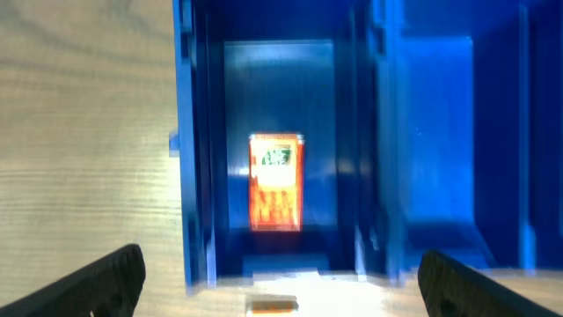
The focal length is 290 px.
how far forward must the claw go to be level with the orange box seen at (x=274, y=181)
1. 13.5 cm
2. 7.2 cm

2.

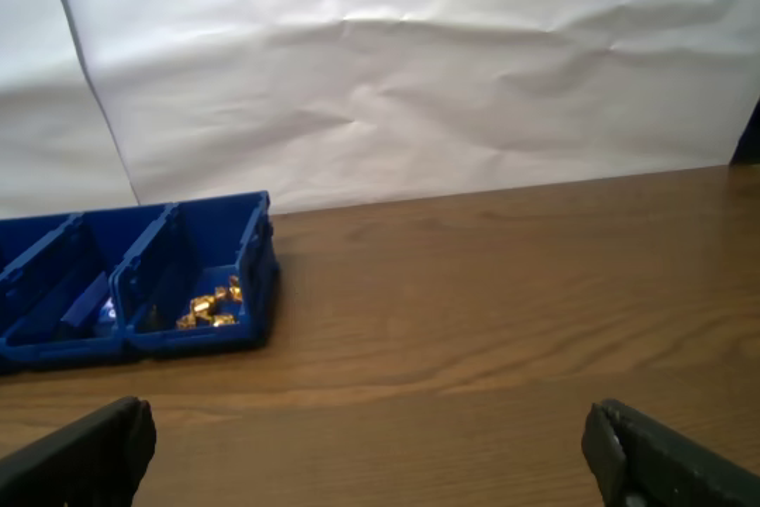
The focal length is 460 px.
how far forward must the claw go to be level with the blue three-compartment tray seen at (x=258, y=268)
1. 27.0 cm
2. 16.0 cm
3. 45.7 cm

1.

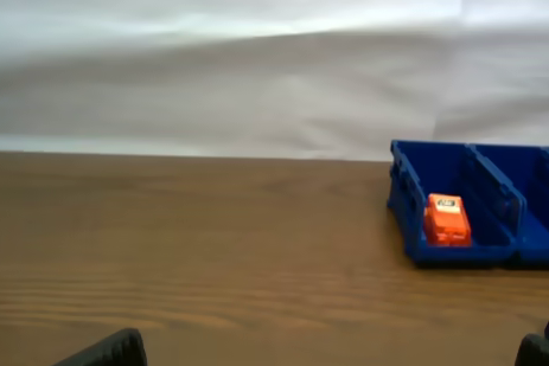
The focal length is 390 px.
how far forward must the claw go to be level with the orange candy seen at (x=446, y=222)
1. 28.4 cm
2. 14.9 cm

1.

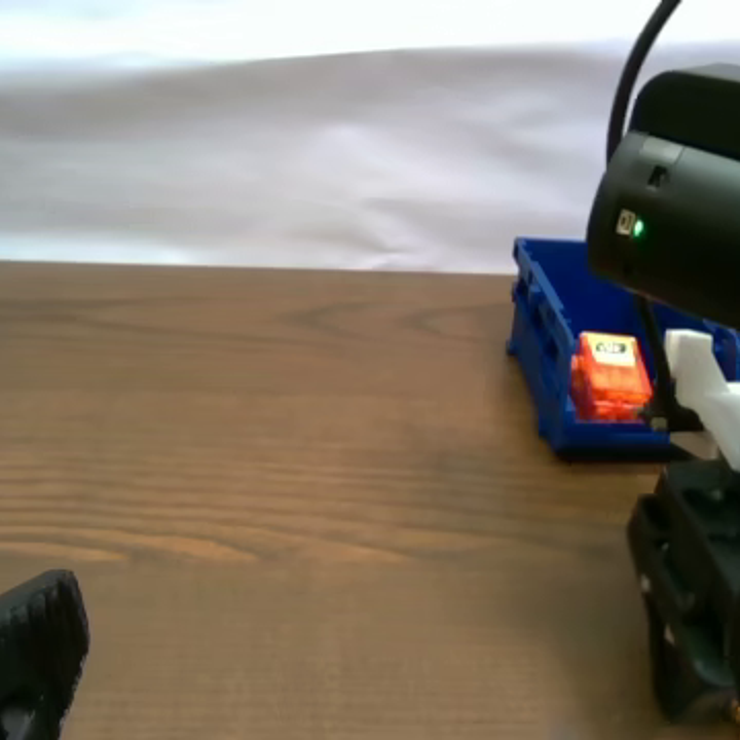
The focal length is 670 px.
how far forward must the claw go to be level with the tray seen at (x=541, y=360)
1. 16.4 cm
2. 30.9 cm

2.

